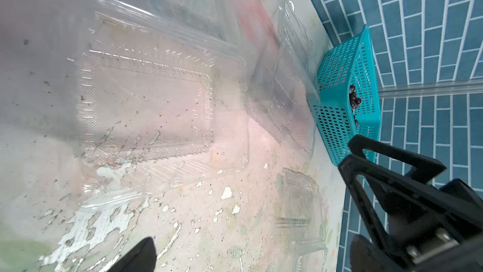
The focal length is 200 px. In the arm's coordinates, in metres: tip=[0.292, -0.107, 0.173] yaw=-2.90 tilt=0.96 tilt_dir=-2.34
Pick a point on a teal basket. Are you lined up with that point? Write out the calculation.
Teal basket: pixel (346, 68)
Where the gripper would land if lowered vertically: (128, 178)
Error right in the image ≈ 0.408 m
Error up in the image ≈ 0.163 m
Image right, in the arm's axes = (cos(yaw), sin(yaw)) = (cos(-2.90), sin(-2.90)) = (-0.971, -0.239)
Image up, in the arm's axes = (-sin(yaw), cos(yaw)) = (0.239, -0.971)
Move = error right × image right + error up × image up = 0.408 × (-0.971, -0.239) + 0.163 × (0.239, -0.971) = (-0.357, -0.256) m
New position = tip + move = (0.292, -0.107) + (-0.357, -0.256) = (-0.065, -0.363) m
Distance to move = √((-0.357)² + (-0.256)²) = 0.439 m
Lined up (within 0.02 m)? 0.439 ≥ 0.02, so no
